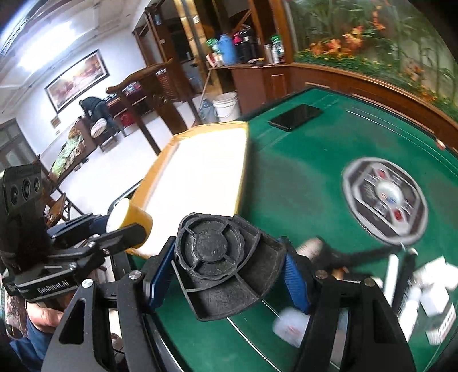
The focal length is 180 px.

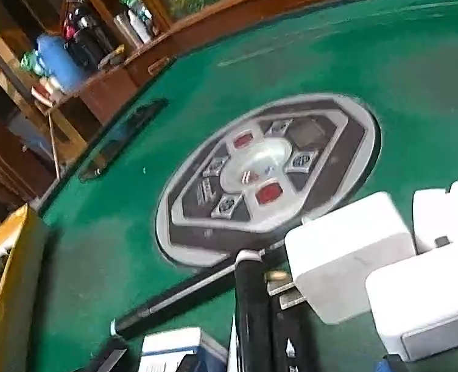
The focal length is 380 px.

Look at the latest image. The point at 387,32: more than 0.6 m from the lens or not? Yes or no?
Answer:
no
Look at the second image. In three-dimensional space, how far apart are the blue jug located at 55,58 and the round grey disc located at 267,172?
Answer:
I'd say 1.860 m.
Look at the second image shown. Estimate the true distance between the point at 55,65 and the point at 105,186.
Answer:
My estimate is 1.646 m.
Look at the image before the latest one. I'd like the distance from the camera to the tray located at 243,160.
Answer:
It's roughly 0.267 m from the lens.
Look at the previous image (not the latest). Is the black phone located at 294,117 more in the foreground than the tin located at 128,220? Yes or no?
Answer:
no
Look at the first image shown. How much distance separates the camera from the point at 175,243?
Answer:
It's roughly 0.095 m from the lens.
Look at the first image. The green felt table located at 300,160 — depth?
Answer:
Around 0.309 m.
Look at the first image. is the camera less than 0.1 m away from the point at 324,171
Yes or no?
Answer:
no
